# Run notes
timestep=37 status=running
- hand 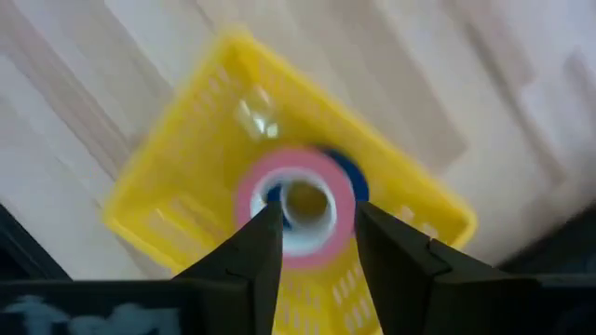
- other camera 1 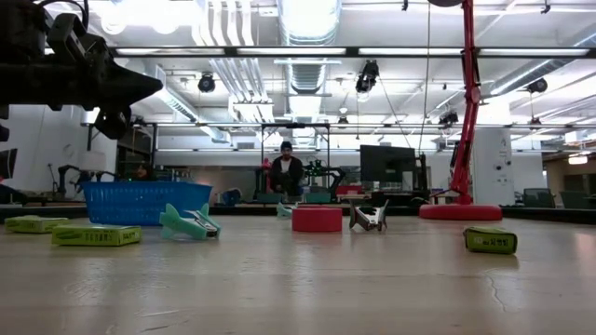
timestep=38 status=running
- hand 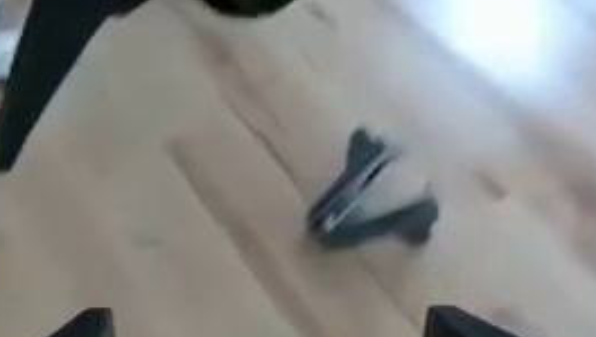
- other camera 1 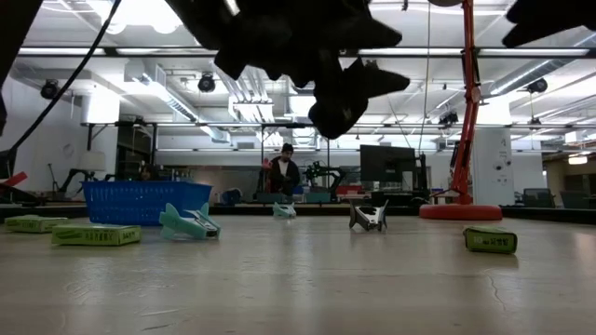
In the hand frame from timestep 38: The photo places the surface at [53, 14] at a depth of 203 millimeters.
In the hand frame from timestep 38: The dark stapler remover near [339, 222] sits 329 millimeters from the camera.
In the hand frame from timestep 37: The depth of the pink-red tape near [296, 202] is 199 millimeters.
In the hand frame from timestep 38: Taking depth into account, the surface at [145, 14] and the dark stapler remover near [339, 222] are 179 millimeters apart.
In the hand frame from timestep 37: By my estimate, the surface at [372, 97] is 198 millimeters from the camera.
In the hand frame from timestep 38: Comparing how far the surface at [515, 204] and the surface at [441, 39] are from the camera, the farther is the surface at [441, 39].
